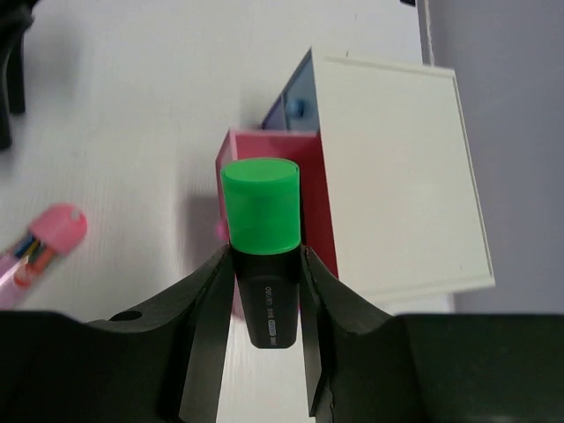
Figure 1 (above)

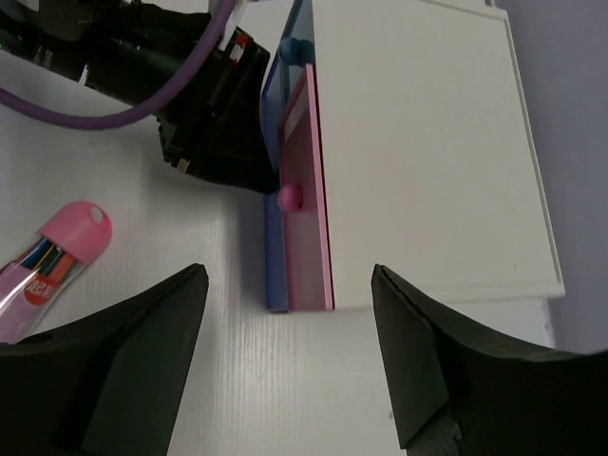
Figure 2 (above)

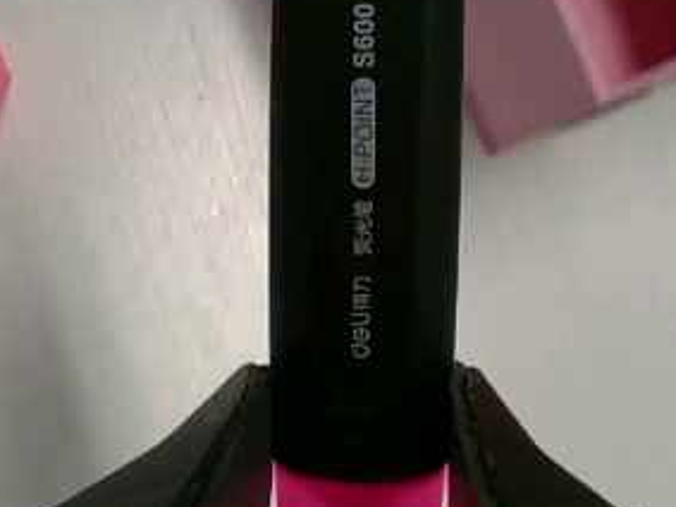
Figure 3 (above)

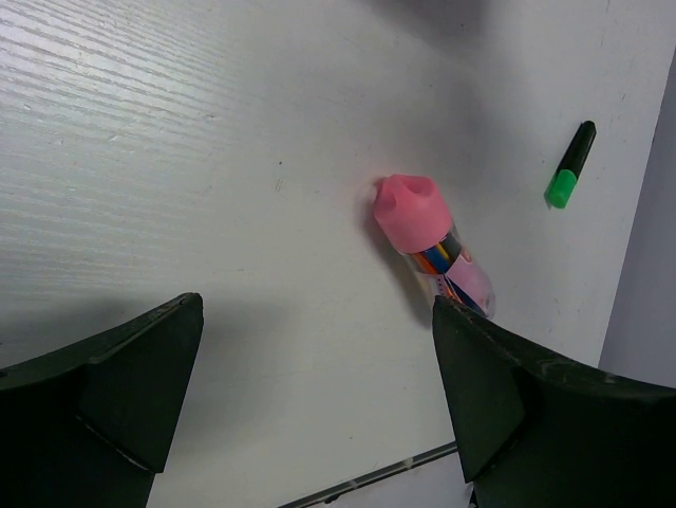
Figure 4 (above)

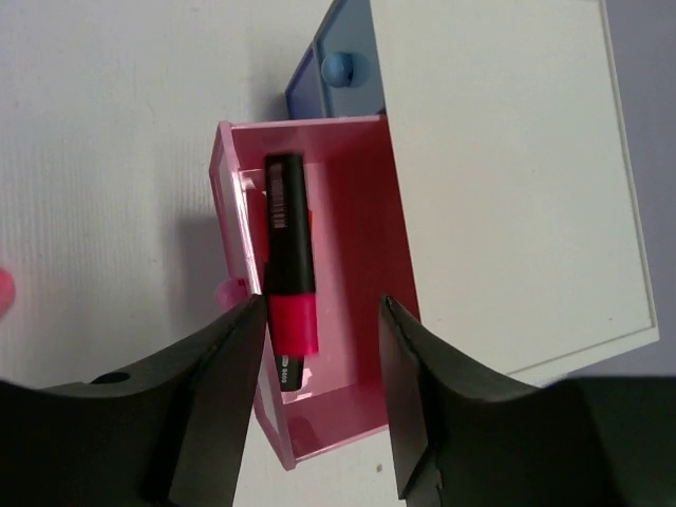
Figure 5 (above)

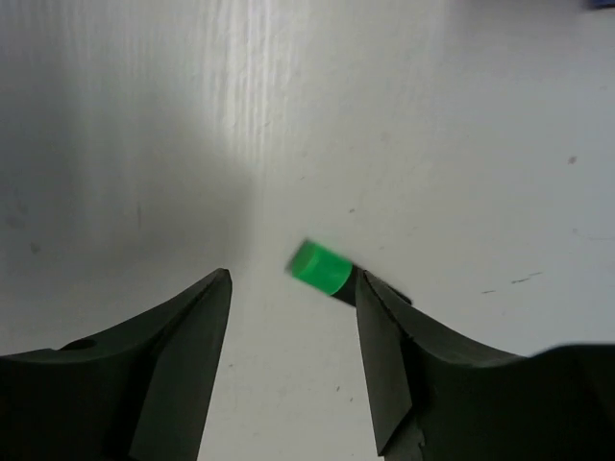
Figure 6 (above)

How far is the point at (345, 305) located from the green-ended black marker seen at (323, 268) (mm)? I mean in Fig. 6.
53

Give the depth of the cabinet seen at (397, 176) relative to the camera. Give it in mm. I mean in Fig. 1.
311

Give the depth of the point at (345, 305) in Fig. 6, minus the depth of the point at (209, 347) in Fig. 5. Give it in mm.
183

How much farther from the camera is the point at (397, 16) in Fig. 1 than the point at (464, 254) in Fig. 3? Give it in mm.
186

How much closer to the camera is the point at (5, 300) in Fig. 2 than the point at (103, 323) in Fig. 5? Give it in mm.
39

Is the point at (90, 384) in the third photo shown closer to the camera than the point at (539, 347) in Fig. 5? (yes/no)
no

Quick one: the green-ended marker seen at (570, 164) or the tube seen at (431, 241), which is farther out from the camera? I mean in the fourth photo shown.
green-ended marker

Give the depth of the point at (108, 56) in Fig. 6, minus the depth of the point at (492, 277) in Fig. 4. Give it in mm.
-219

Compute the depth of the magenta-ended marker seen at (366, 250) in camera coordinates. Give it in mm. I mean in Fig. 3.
124

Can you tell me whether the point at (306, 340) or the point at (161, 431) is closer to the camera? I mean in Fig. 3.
point at (306, 340)

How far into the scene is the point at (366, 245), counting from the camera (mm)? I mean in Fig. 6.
263

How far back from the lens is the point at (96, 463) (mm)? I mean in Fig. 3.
348

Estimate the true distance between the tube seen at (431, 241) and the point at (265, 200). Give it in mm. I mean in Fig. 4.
105

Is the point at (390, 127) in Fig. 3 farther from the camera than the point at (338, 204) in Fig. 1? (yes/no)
no

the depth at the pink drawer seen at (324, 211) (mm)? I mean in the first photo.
292

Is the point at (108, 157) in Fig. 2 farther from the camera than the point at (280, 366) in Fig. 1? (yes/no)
no

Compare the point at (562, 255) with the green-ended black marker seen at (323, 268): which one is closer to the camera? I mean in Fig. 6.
green-ended black marker seen at (323, 268)

